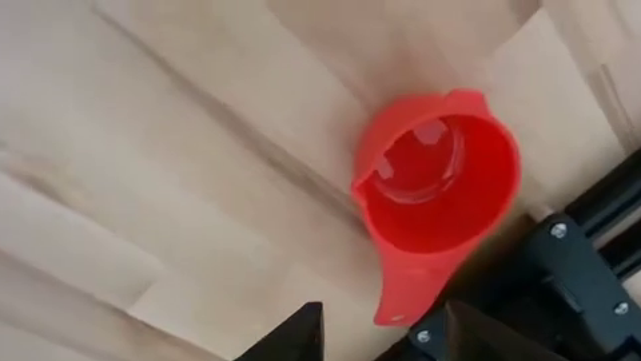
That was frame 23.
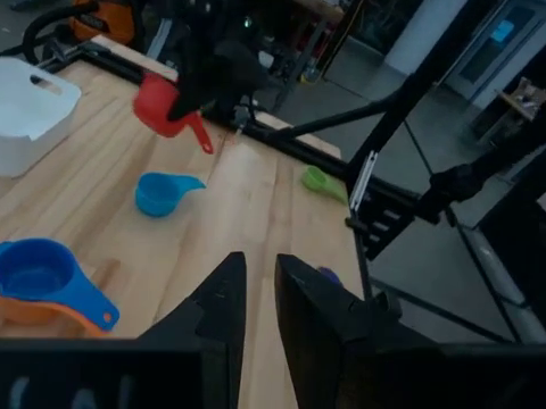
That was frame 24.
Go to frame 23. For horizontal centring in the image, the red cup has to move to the left.
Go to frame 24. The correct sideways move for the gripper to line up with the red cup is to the left.
